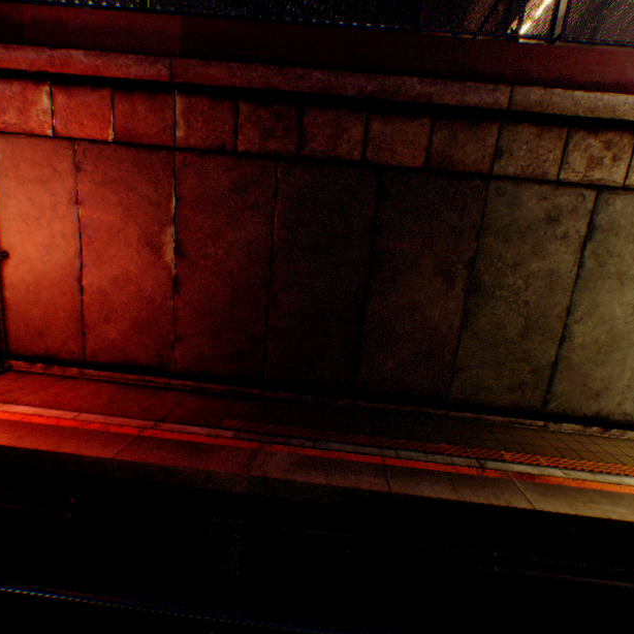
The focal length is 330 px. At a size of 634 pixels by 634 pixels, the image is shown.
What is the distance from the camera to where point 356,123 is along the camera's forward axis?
243 inches

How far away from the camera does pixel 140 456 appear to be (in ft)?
15.9

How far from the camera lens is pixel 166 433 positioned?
5487 millimetres

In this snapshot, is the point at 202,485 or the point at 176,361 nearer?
the point at 202,485

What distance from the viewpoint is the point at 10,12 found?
6.37 metres

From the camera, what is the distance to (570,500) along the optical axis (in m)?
4.77

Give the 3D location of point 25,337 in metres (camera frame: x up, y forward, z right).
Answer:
(-0.46, 7.40, -6.50)

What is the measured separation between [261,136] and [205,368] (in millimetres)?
4848

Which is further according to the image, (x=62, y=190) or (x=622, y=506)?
(x=62, y=190)

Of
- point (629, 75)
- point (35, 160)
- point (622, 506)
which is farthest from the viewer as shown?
point (35, 160)

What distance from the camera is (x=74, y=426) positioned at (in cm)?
542

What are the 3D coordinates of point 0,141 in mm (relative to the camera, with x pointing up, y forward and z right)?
(3470, 6649, -6285)

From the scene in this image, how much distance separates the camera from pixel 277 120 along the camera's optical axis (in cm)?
624

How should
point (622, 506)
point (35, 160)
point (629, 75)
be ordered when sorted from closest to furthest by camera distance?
point (622, 506), point (629, 75), point (35, 160)

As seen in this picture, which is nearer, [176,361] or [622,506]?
[622,506]

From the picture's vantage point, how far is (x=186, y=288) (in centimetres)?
698

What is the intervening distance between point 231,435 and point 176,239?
4.08 m

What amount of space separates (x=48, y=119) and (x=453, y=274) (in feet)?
27.9

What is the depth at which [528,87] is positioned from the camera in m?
6.08

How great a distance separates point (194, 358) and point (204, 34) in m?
6.29

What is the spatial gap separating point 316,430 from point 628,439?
257 inches

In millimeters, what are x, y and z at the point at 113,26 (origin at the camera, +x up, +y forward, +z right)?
(5454, 6305, -3830)

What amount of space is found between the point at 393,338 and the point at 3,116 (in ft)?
29.1
